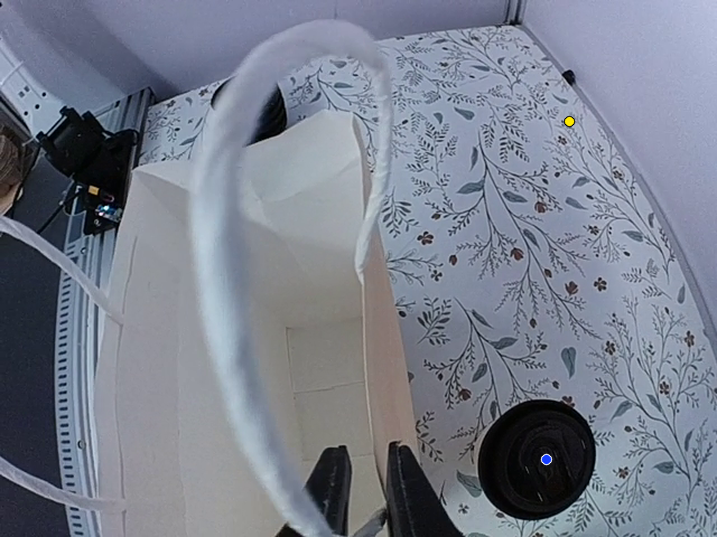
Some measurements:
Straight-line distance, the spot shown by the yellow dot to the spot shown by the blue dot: 0.469 m.
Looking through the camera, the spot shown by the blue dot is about 0.215 m away.
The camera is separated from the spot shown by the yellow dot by 0.477 m.
